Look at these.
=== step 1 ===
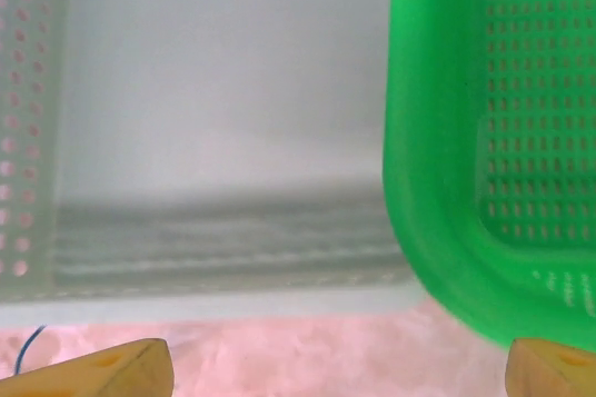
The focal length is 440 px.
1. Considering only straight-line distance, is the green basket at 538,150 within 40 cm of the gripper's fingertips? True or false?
True
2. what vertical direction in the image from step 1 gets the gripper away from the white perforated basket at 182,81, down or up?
Down
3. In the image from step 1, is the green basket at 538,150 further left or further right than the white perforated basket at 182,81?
Right
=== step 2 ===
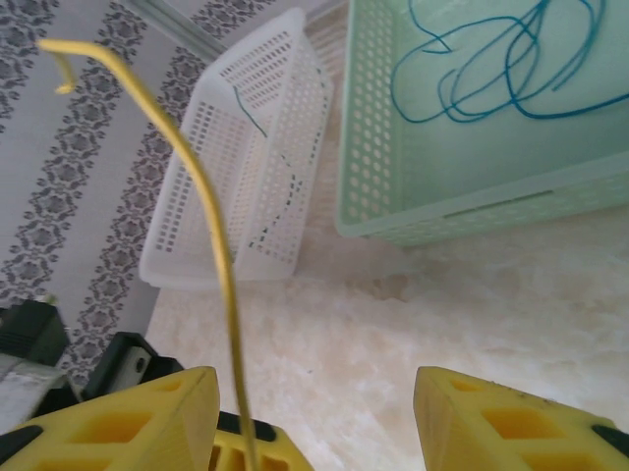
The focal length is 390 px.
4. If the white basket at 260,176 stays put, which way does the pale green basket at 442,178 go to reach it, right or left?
Left
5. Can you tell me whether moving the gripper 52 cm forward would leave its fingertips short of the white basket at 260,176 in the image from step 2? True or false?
False
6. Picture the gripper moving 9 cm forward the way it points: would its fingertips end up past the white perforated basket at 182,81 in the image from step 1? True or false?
False
